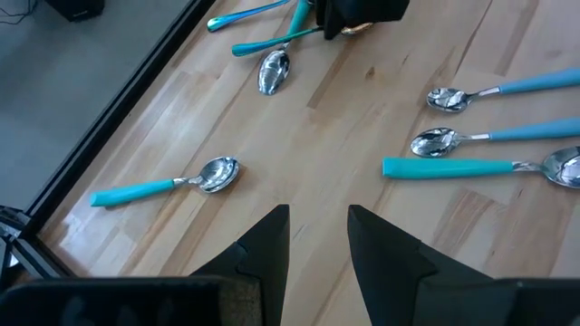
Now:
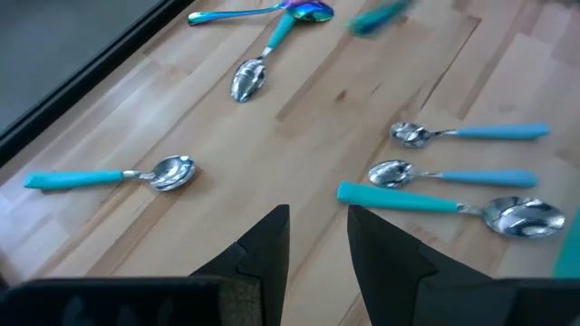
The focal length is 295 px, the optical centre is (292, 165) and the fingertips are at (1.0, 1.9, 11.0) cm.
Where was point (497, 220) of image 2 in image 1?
[560, 173]
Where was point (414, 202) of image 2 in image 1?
[464, 167]
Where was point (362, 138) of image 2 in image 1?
[399, 111]
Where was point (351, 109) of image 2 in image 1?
[382, 84]
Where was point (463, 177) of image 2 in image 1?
[514, 134]
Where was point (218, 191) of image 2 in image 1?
[263, 186]
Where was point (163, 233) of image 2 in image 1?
[219, 232]
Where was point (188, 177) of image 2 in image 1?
[234, 176]
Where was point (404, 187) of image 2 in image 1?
[451, 154]
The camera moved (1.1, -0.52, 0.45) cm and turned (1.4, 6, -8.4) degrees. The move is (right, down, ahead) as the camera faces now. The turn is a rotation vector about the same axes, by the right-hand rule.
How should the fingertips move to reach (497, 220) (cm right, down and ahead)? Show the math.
In image 1: (560, 173)
Lens distortion: small
Without the rotation = (560, 173) rotated by (-1.4, -6, 8.4) degrees = (505, 213)
Parallax in x = 505 - 497 = 8 px, too small to triangulate
Estimated depth: about 26.3 cm
Right of the camera: about 18.5 cm
Down from the camera: about 5.0 cm
From the fingertips = (right, down, depth) - fingertips = (18.5, 5.0, 26.3) - (1.0, 1.9, 11.0) = (17.5, 3.1, 15.3) cm
Between the fingers? no
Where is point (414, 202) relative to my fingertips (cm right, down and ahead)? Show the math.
In image 1: (464, 167)
Lens distortion: small
Without the rotation = (464, 167) rotated by (-1.4, -6, 8.4) degrees = (423, 196)
Parallax in x = 423 - 414 = 9 px, too small to triangulate
Estimated depth: about 27.6 cm
Right of the camera = (x - centre x) * depth / focal length = (414 - 292) * 27.6 / 295 = 11.4 cm
Down from the camera = (y - centre y) * depth / focal length = (202 - 165) * 27.6 / 295 = 3.5 cm
From the fingertips = (right, down, depth) - fingertips = (11.4, 3.5, 27.6) - (1.0, 1.9, 11.0) = (10.4, 1.6, 16.6) cm
Between the fingers? no
